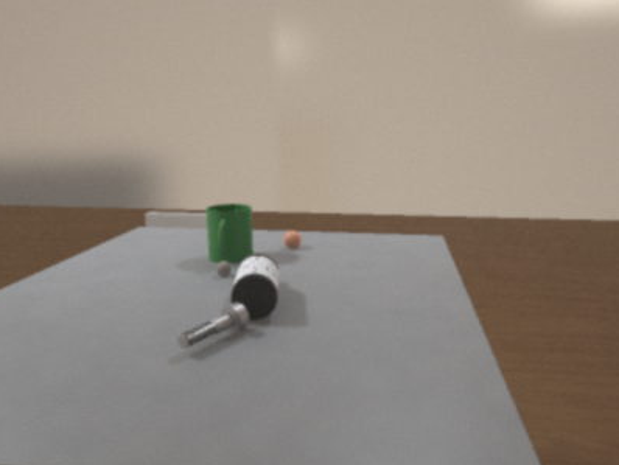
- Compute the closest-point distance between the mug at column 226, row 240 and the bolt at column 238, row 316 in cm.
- around 28cm
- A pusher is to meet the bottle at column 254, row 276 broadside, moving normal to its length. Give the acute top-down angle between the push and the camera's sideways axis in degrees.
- around 2°
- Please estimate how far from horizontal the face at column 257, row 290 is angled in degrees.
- around 90°
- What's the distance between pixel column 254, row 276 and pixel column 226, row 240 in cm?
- around 30cm
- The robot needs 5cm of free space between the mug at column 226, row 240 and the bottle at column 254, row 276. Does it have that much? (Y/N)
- Y
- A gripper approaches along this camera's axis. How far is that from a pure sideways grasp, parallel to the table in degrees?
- around 13°
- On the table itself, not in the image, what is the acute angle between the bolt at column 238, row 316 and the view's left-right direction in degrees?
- around 54°
